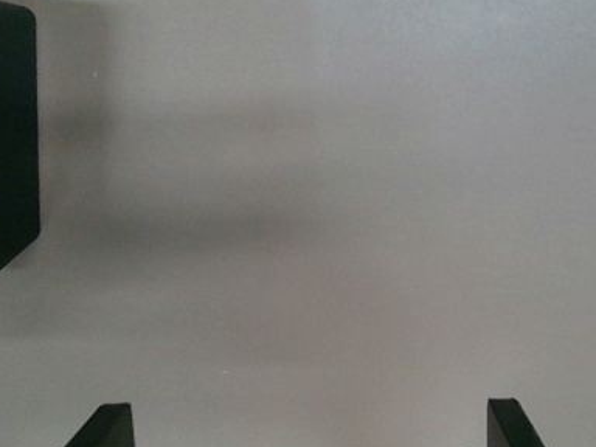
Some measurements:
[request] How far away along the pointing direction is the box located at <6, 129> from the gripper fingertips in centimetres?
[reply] 34.5 cm
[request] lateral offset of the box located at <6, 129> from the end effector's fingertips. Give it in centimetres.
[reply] left by 27.2 cm
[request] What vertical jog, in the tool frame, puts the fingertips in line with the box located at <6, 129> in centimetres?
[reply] up by 7.4 cm
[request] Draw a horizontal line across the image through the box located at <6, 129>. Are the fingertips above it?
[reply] no
